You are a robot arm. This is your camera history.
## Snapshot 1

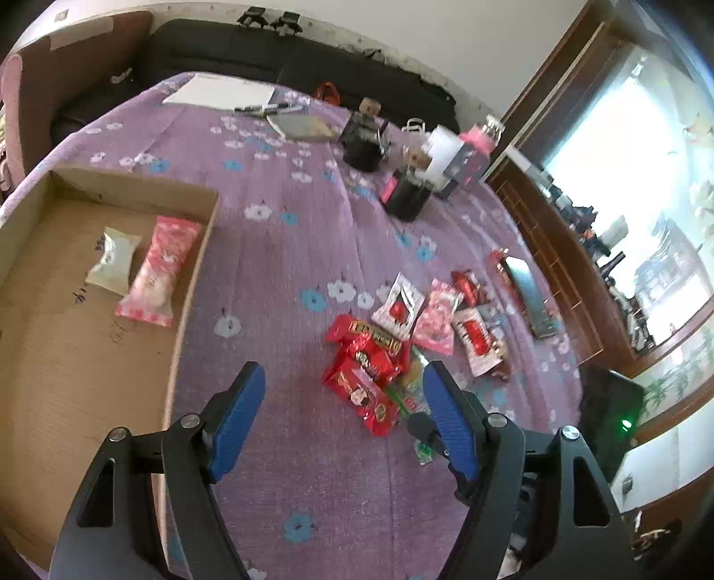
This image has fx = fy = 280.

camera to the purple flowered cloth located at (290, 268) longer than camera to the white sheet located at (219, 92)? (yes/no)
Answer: no
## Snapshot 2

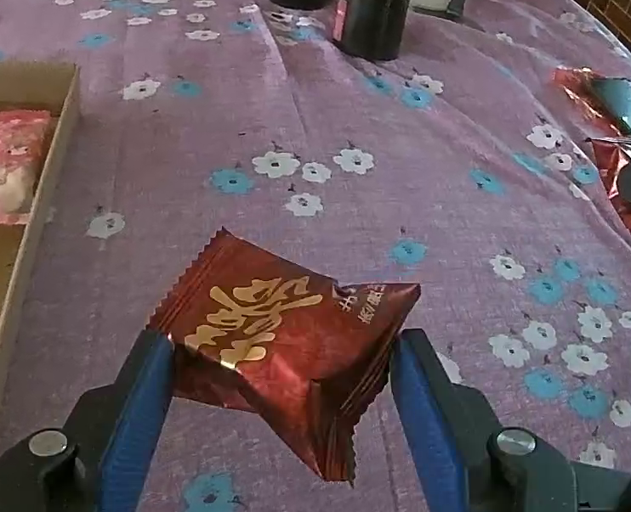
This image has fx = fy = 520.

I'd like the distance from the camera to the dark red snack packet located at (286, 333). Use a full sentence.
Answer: The dark red snack packet located at (286, 333) has a depth from the camera of 10.7 cm.
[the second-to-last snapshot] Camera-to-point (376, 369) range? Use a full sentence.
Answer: From where the picture was taken, point (376, 369) is about 19.3 cm away.
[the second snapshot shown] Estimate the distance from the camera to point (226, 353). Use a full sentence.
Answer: The photo places point (226, 353) at a depth of 10.5 cm.
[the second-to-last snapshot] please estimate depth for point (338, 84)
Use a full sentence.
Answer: The depth of point (338, 84) is 108.5 cm.
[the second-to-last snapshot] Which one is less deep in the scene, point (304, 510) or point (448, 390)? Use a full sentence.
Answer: Of point (304, 510) and point (448, 390), the lower depth value goes to point (448, 390).
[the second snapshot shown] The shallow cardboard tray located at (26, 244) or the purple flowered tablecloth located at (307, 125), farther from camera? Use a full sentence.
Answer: Of the pair the shallow cardboard tray located at (26, 244) and the purple flowered tablecloth located at (307, 125), the one farther out is the purple flowered tablecloth.
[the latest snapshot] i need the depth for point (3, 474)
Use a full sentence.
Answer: The distance between the lens and point (3, 474) is 6.1 cm.
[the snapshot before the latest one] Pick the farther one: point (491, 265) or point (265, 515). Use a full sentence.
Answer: Of point (491, 265) and point (265, 515), the more remote from the camera is point (491, 265).
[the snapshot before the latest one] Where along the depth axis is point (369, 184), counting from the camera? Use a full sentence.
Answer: Point (369, 184) is at a depth of 36.7 cm.
